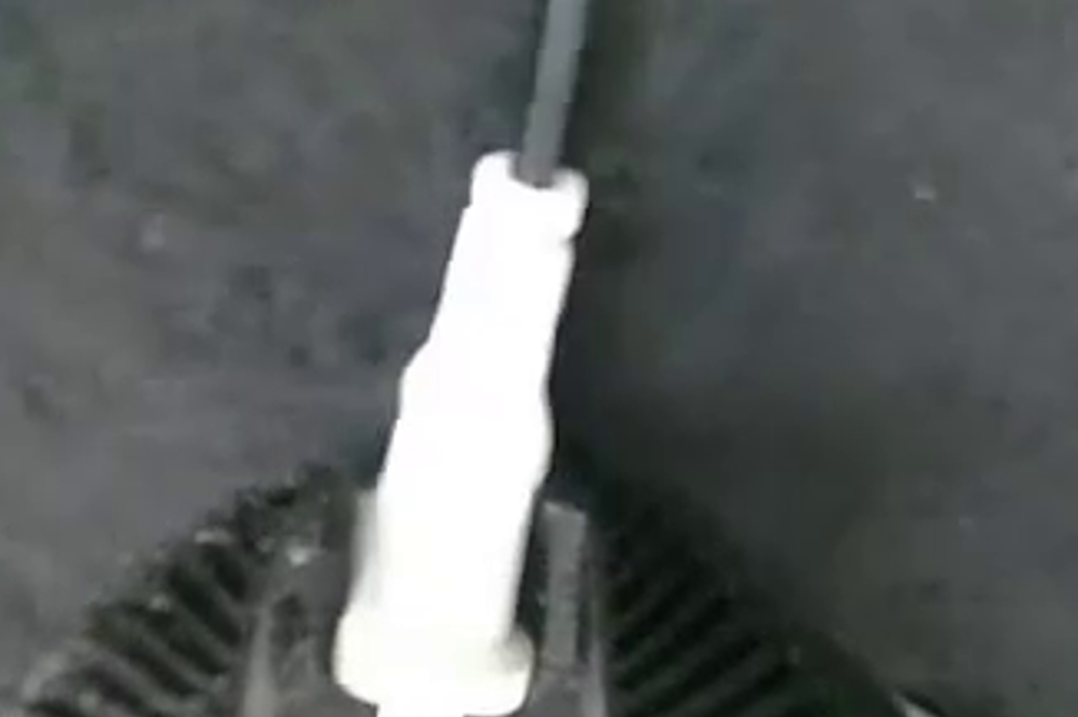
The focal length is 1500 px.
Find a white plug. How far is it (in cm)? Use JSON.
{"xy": [428, 642], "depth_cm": 11.6}
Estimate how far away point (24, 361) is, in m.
0.120
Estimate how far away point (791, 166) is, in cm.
10.5
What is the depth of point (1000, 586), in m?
0.123
